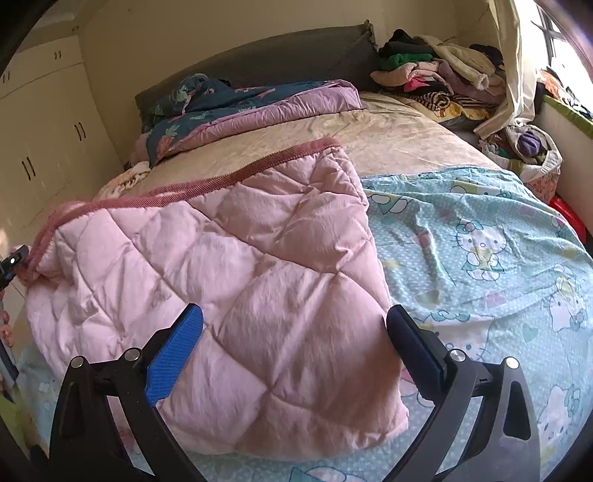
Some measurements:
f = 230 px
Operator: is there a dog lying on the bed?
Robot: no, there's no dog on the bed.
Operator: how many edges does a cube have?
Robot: a cube has 12 edges.
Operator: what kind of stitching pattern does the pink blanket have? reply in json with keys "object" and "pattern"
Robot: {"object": "pink blanket", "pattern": "quilted diamonds"}
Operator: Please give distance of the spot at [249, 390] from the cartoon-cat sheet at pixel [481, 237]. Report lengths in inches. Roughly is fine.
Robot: 13
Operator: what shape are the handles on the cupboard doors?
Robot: thin, straight bars
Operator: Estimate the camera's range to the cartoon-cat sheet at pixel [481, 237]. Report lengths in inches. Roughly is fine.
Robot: 9
